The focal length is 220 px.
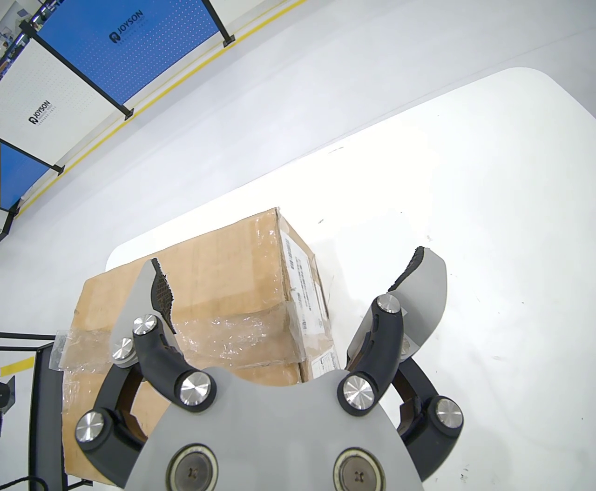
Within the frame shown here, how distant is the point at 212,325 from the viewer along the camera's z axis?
0.675ft

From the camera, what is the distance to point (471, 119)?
1.094 feet

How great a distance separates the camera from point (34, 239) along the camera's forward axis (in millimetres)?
2493

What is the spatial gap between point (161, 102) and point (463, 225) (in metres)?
2.884

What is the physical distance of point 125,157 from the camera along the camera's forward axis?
7.148 ft

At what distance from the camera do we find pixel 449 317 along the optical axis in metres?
0.264

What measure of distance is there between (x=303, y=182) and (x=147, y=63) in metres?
2.821

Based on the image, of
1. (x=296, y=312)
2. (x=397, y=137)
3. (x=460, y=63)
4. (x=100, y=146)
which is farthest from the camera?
(x=100, y=146)

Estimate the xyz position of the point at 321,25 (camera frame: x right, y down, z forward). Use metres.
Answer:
(0.304, -1.713, 1.689)

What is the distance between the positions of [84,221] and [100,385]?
2545 mm

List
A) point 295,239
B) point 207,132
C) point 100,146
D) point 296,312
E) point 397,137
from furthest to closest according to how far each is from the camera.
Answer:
point 100,146 > point 207,132 > point 397,137 > point 295,239 > point 296,312

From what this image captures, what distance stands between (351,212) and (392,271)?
11.4 centimetres

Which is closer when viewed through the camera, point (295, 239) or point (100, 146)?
point (295, 239)

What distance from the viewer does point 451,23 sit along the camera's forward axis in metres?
1.207

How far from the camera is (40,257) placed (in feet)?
7.439

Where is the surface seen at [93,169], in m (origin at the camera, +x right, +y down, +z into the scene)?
(-2.104, -0.752, 2.411)

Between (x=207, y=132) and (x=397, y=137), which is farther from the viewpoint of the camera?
(x=207, y=132)

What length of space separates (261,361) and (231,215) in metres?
0.339

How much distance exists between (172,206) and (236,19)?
2.004m

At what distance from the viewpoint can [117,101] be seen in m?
2.404

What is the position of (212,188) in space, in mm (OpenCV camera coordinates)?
(-490, -334, 1516)

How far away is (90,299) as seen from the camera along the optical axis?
0.296 m
